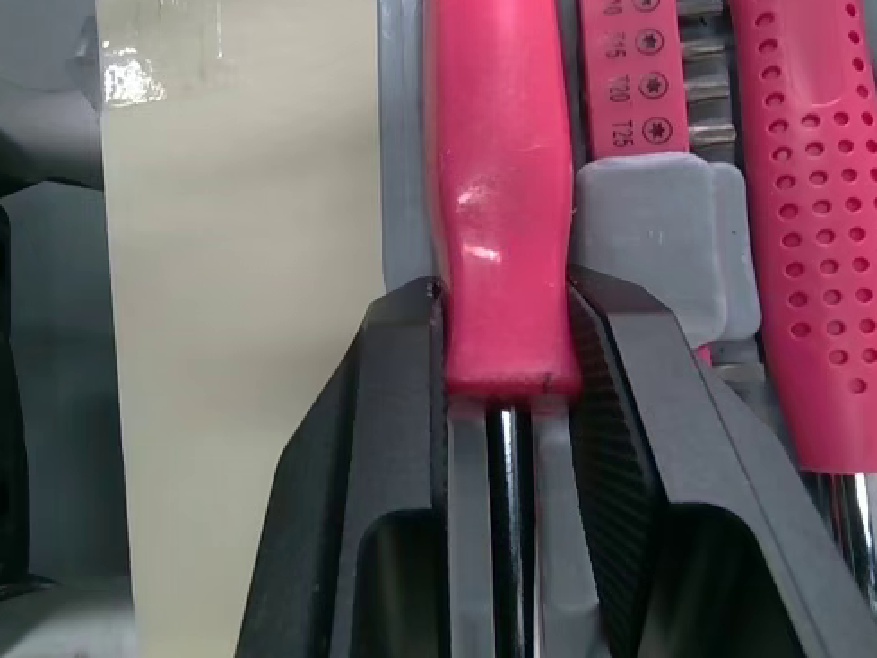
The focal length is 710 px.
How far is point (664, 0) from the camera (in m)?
0.120
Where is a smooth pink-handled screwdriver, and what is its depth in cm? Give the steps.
Pixel: (497, 106)
Edges: (441, 272), (564, 262)
Size in pixels = √((564 - 441)² + (272 - 262)²) = 123 px
Actual size ≈ 1.6 cm
Distance = focal length · actual size / size in pixels = 710 · 1.6 / 123 = 9.2 cm
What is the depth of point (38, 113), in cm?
23.5
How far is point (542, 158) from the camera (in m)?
0.094
